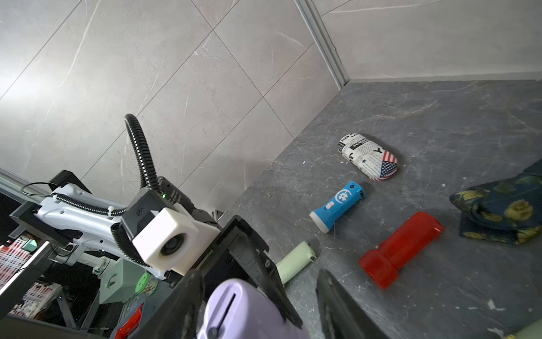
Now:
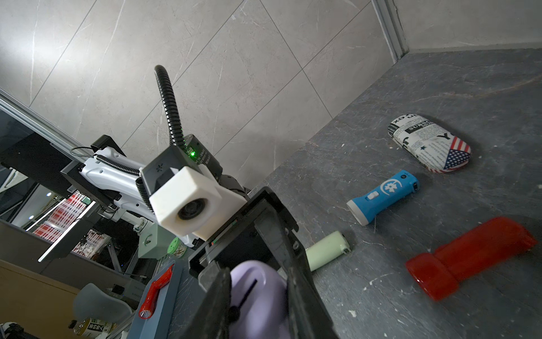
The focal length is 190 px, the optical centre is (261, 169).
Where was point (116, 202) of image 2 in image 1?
[76, 240]
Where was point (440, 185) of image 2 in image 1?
[380, 190]
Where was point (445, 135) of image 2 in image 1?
[378, 149]
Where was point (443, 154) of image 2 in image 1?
[378, 165]
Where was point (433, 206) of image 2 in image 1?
[376, 208]
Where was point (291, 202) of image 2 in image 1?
[262, 220]
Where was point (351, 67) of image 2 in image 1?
[305, 94]
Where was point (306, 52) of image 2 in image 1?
[266, 83]
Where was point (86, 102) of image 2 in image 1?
[37, 137]
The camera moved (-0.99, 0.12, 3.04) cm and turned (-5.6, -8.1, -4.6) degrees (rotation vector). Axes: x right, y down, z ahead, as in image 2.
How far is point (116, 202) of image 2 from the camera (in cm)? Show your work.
Match in image 1: (76, 240)
Lens distortion: small
With the camera's turn undone = (76, 240) rotated by (5.6, 8.1, 4.6) degrees = (122, 201)
Shift in x = 122 - 116 = 6 px, too small to triangulate
Depth by eye: about 39.0 cm
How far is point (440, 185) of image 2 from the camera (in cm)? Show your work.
Match in image 1: (380, 190)
Lens distortion: small
With the camera's turn undone = (380, 190) rotated by (5.6, 8.1, 4.6) degrees = (418, 184)
Shift in x = 418 - 440 = -22 px
Pixels from centre = 418 - 261 = 157 px
Depth = (focal length * move right - pixels from centre * move ahead) / shift = (190 * (-0.99) - 157 * 3.04) / (-22) = (-188.1 - 477.28) / (-22) = -665.38 / (-22) = 30.2 cm
